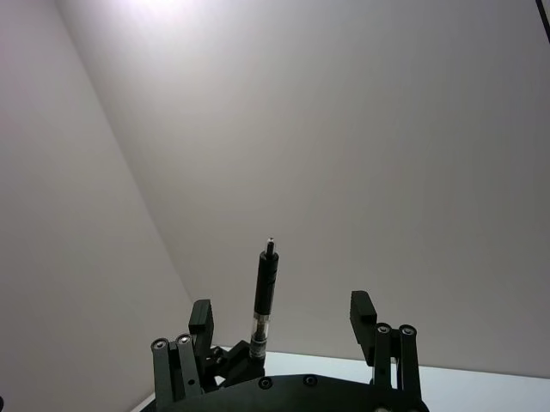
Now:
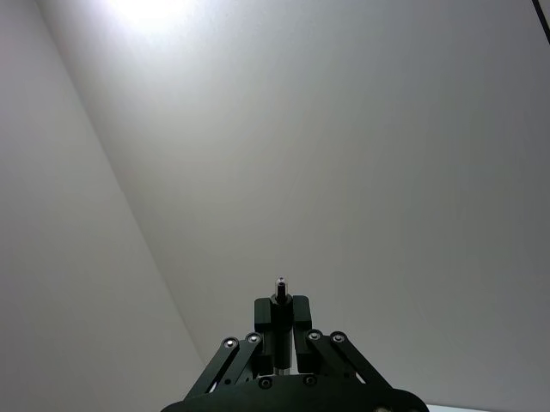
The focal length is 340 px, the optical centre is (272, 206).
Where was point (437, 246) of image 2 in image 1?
[425, 215]
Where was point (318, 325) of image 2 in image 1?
[312, 291]
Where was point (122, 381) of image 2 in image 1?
[127, 339]
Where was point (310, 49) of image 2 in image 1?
[310, 20]
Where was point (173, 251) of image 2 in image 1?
[175, 220]
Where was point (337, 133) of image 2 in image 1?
[334, 104]
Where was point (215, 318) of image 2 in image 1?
[215, 285]
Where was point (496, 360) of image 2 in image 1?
[475, 321]
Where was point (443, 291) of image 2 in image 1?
[430, 257]
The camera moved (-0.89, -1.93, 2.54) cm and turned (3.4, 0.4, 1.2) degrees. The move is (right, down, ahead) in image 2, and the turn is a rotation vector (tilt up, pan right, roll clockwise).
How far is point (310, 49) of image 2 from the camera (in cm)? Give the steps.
Same point in image 1: (310, 20)
Lens distortion: small
With the camera's turn undone = (310, 20) rotated by (-3.4, -0.4, -1.2) degrees = (303, 45)
Parallax in x = 303 - 310 = -7 px, too small to triangulate
Depth by eye ≈ 49.0 cm
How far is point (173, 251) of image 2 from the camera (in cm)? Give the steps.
Same point in image 1: (175, 220)
Lens distortion: small
With the camera's turn undone = (175, 220) rotated by (-3.4, -0.4, -1.2) degrees = (173, 242)
Parallax in y = 242 - 251 = -9 px, too small to triangulate
Depth by eye ≈ 90.2 cm
